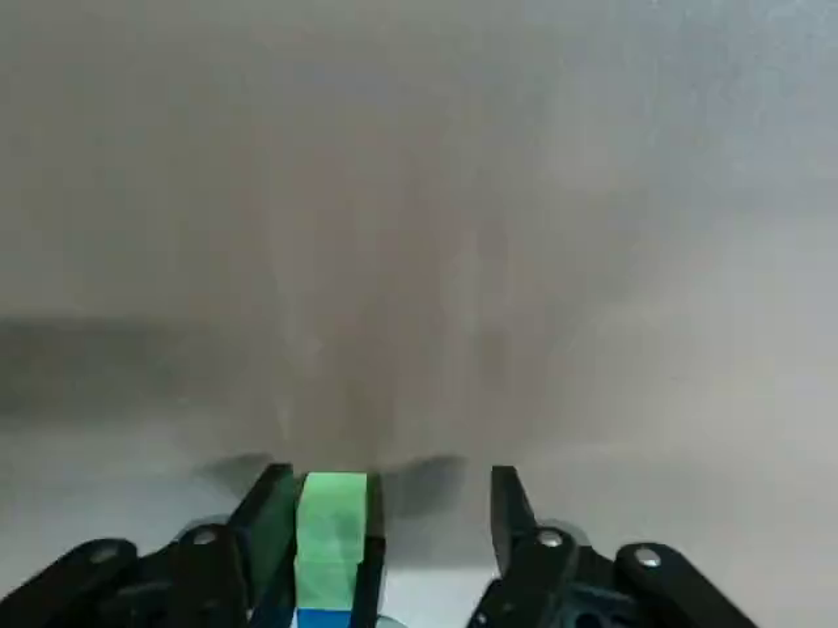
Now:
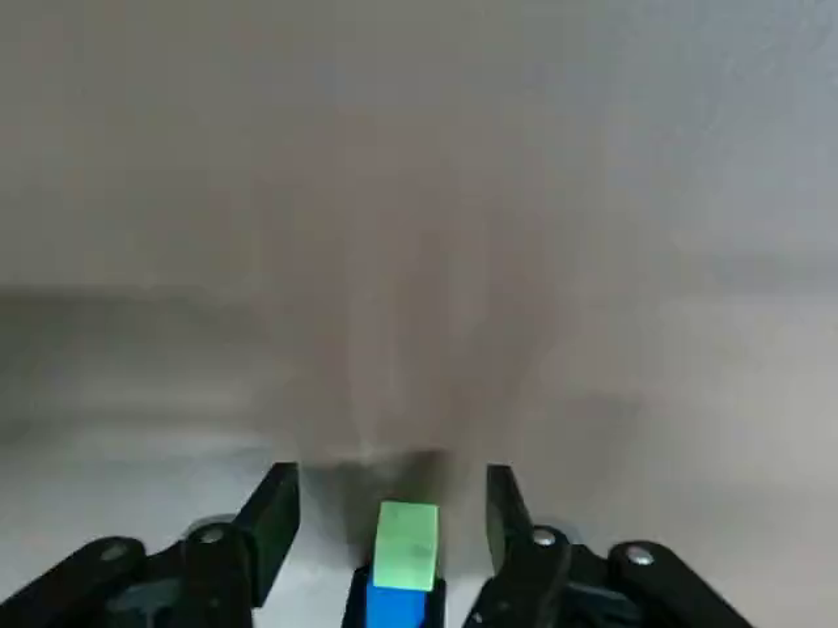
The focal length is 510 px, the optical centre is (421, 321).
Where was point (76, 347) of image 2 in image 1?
[28, 412]
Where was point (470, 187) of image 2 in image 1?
[410, 235]
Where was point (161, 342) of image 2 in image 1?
[114, 402]
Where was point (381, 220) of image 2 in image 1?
[324, 271]
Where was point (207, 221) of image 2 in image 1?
[151, 282]
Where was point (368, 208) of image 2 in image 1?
[310, 261]
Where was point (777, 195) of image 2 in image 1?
[709, 226]
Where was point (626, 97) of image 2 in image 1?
[555, 140]
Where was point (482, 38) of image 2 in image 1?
[409, 92]
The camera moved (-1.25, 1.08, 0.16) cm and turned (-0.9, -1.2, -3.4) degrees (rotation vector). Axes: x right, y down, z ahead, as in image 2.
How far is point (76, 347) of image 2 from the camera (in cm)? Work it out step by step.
Match in image 1: (28, 412)
Lens distortion: small
Corrected for the turn = (28, 412) rotated by (0.9, 1.2, 3.4) degrees = (41, 380)
Shift in x = 41 - 76 = -35 px
Pixels from centre = 41 - 421 = -380 px
Depth = (focal length × move right - pixels from centre × move ahead) / shift = (510 × (-1.25) - (-380) × 0.16) / (-35) = (-637.5 - (-60.8)) / (-35) = -576.7 / (-35) = 16.5 cm
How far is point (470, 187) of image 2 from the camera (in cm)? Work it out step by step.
Match in image 1: (410, 235)
Lens distortion: small
Corrected for the turn = (410, 235) rotated by (0.9, 1.2, 3.4) degrees = (426, 227)
Shift in x = 426 - 470 = -44 px
Pixels from centre = 426 - 421 = 5 px
Depth = (focal length × move right - pixels from centre × move ahead) / shift = (510 × (-1.25) - 5 × 0.16) / (-44) = (-637.5 - 0.8) / (-44) = -638.3 / (-44) = 14.5 cm
